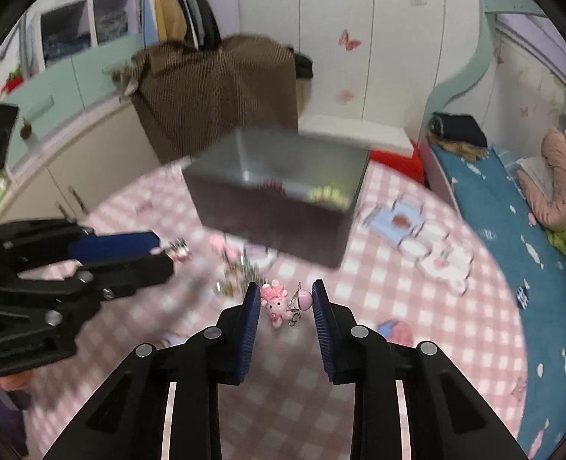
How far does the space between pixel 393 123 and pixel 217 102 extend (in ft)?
3.564

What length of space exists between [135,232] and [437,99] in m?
1.489

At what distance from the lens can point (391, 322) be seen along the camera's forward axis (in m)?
0.149

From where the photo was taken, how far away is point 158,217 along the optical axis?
0.792ft

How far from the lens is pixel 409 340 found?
136 millimetres

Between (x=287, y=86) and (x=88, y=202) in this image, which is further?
(x=287, y=86)

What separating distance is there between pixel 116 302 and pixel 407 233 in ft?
0.954

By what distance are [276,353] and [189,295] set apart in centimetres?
8.6

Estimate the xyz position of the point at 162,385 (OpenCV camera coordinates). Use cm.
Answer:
(-4.3, 5.4, 5.9)

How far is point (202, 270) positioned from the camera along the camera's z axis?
0.190 meters

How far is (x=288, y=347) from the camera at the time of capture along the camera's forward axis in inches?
5.64

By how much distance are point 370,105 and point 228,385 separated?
1.450m

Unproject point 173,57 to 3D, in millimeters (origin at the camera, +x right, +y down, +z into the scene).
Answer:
(-411, -654, 607)

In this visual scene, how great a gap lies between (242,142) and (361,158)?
0.130 meters

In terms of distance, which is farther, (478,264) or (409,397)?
(478,264)

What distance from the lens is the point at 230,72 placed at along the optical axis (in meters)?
0.549

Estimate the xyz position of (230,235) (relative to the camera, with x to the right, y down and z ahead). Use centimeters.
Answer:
(-4.9, 0.5, 21.3)

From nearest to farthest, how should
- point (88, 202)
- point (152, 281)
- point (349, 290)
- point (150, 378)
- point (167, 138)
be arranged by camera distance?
point (150, 378) < point (152, 281) < point (349, 290) < point (88, 202) < point (167, 138)

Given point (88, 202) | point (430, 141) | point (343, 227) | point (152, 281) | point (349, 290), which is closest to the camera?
point (152, 281)

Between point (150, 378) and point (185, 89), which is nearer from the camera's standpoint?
point (150, 378)

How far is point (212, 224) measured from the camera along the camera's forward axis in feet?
0.697

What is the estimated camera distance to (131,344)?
0.140 meters

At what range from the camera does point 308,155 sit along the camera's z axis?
22.2 centimetres
